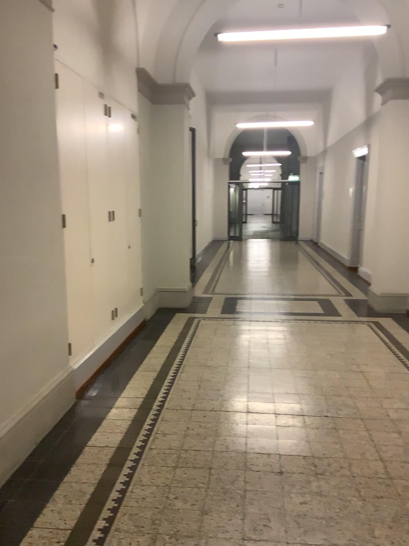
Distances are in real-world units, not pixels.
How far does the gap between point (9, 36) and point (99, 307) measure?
2.46 metres

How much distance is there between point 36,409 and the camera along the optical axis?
321cm

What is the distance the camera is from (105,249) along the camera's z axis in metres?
4.78

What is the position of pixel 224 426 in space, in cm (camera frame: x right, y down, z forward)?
(13, 104, 349)

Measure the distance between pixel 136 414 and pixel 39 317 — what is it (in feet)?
3.29

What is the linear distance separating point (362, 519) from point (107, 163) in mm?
3590

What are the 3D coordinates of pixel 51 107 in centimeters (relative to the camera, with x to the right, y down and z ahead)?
(-102, -110, 342)

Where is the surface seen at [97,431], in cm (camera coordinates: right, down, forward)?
(-71, 105, 339)

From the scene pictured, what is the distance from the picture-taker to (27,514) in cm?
250

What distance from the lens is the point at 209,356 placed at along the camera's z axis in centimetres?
498

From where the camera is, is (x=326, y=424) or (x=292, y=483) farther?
(x=326, y=424)

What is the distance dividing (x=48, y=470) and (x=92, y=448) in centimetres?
34

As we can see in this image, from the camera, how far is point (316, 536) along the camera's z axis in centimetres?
235

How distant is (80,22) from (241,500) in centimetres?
364

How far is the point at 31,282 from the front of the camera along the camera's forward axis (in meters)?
3.17

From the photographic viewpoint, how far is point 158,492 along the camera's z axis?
2700 mm

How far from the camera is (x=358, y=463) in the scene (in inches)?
118

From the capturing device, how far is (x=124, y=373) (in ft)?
14.8

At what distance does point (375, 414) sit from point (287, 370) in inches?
40.3
